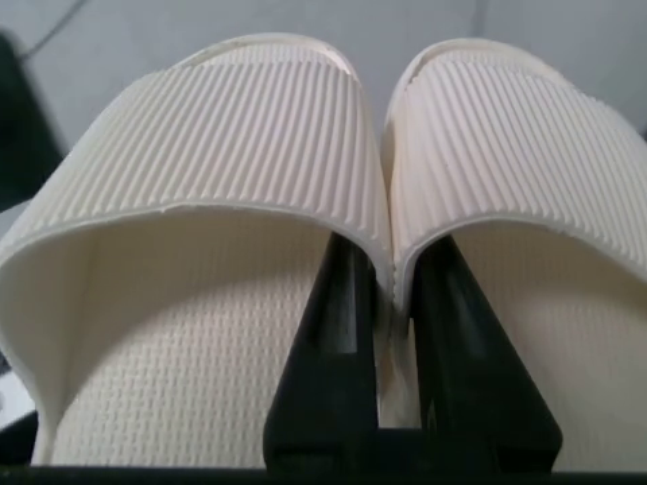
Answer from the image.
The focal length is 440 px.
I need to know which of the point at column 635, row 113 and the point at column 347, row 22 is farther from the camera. point at column 347, row 22
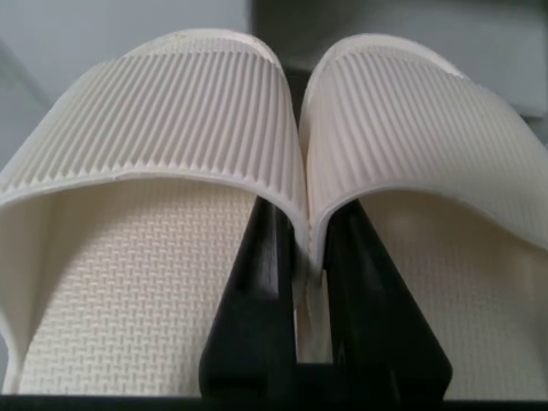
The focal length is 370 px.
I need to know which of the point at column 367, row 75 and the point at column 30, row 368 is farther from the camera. point at column 367, row 75
